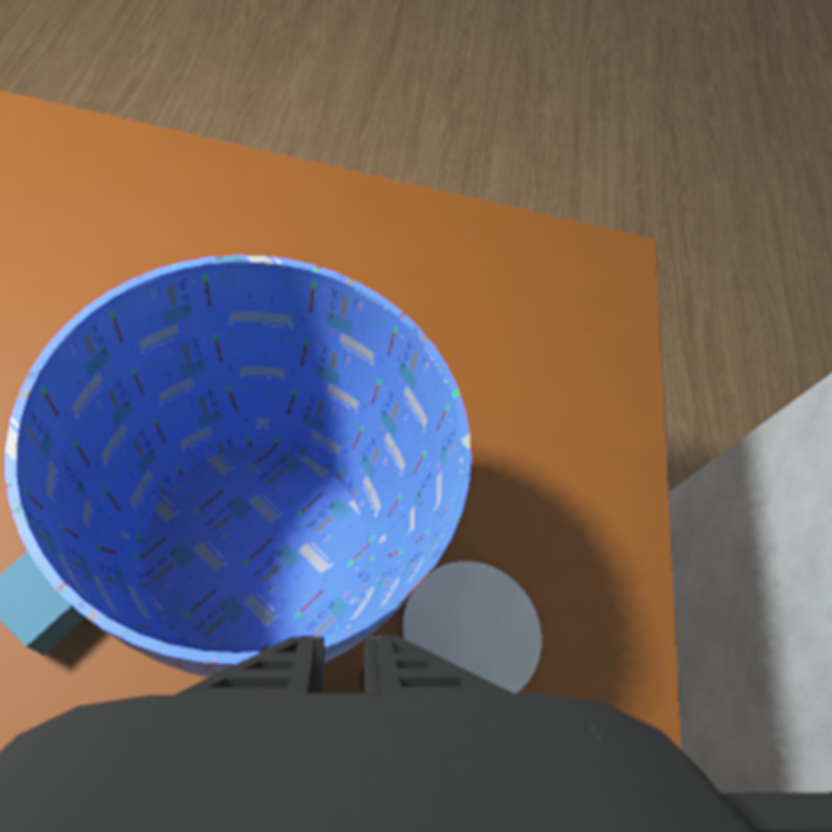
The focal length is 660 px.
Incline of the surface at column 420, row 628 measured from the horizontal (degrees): 0
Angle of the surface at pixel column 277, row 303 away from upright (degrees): 2
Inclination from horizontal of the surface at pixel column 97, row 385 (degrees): 87
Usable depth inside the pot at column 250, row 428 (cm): 18.0
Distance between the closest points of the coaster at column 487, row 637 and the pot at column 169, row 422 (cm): 3.1
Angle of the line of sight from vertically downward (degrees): 32
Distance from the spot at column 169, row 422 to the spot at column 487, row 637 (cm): 27.1
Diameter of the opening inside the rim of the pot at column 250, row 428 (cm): 21.1
